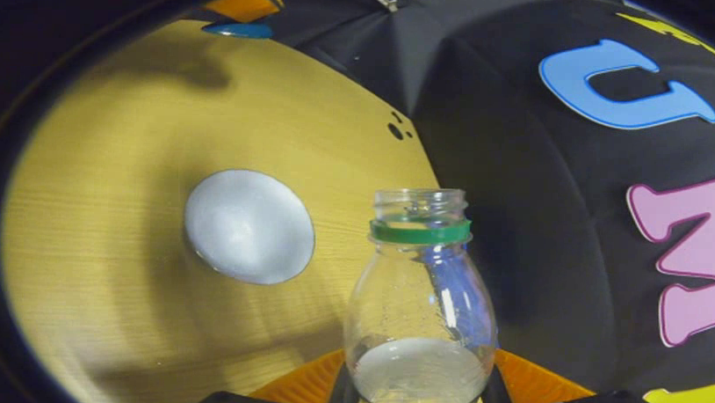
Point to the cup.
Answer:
[249, 226]

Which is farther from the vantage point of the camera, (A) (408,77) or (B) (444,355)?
(A) (408,77)

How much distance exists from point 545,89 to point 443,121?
26.0cm

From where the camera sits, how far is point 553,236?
1.409ft

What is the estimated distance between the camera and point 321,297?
214mm

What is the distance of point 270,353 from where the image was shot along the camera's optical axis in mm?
158

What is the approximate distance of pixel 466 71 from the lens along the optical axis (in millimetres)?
569

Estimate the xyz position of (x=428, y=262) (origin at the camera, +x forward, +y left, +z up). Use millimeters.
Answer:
(89, -23, -22)

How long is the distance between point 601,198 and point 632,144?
5.57 inches

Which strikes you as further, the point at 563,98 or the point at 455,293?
the point at 563,98

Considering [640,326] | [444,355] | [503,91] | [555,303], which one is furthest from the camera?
[503,91]

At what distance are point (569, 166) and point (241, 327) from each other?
1.839ft

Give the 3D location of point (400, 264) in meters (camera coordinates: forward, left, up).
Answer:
(0.092, -0.014, -0.023)

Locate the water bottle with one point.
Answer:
(419, 312)

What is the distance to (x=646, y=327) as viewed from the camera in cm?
24.3

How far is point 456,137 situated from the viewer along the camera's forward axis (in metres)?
0.635

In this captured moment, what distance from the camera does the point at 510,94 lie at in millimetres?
532

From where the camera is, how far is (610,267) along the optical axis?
332 millimetres

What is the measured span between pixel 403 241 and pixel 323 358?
8.2cm
